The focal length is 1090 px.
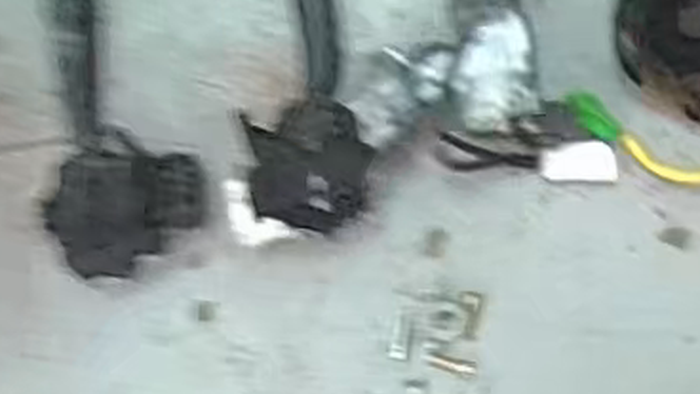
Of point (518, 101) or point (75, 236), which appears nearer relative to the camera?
point (518, 101)

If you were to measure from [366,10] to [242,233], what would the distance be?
146 millimetres

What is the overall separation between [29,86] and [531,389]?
342 millimetres

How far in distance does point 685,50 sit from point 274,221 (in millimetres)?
238

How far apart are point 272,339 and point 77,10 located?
0.738 feet

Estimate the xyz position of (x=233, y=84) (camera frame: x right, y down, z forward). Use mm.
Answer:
(-67, -64, 624)

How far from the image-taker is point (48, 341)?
2.119 ft

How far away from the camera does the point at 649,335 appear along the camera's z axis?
0.613m

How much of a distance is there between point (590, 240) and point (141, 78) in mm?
274

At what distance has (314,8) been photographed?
2.041 ft

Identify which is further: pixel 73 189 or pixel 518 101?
pixel 73 189

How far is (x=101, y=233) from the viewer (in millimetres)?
625

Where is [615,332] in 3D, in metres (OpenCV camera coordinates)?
(0.150, 0.076, 0.614)

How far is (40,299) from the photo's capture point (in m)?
0.646

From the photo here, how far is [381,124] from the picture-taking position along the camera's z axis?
580mm

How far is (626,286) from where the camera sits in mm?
613

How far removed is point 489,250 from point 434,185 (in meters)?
0.048

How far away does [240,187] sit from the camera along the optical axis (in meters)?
0.605

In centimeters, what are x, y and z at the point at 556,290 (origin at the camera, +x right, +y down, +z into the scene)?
(11.7, 5.3, 61.6)

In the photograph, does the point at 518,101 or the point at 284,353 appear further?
the point at 284,353

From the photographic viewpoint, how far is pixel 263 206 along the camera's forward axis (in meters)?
0.599
